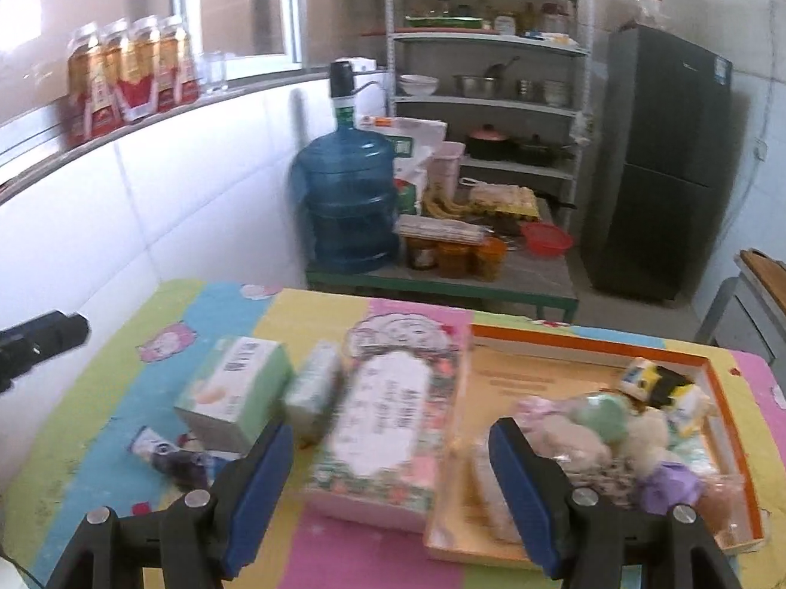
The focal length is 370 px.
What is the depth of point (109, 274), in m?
0.417
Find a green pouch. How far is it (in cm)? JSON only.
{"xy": [602, 417], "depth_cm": 23.9}
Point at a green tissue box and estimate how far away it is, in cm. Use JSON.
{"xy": [234, 390], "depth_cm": 26.2}
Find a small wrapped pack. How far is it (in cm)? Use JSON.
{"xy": [171, 456], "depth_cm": 25.3}
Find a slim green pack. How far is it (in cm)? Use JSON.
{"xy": [315, 387], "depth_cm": 28.4}
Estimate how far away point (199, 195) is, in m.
0.590
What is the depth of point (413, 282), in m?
1.026
